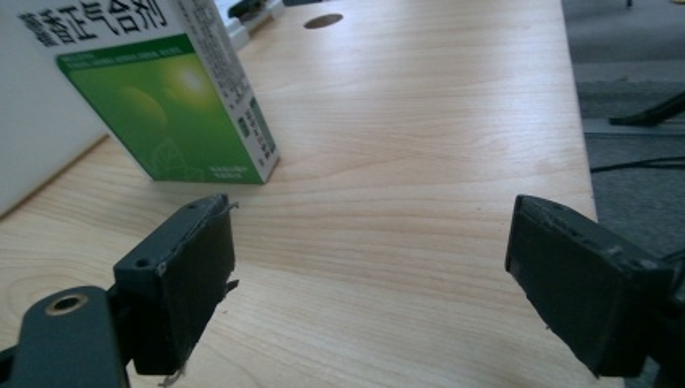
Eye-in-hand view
Given the point at (365, 364) and the point at (128, 280), return the one farther from the camera.
the point at (365, 364)
distance from camera to the point at (256, 324)?
0.14 metres
Please report the distance between the lens and the point at (265, 241).
0.17 metres
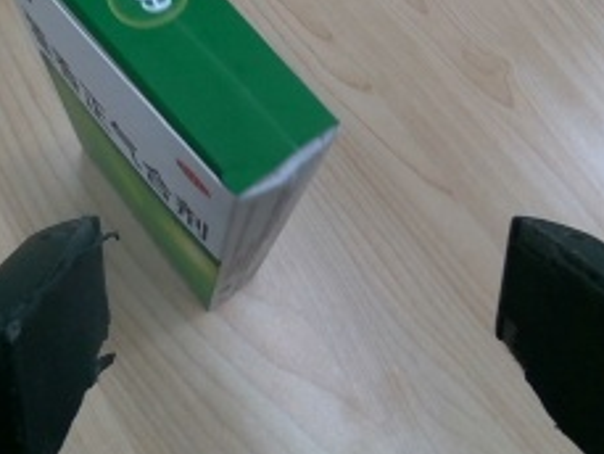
Given the point at (288, 72) and the point at (578, 310), return the one farther from the camera.
the point at (288, 72)
distance from camera to the point at (515, 450)?
0.25 metres
Please report the distance between the lens and the point at (64, 30).
0.12 metres
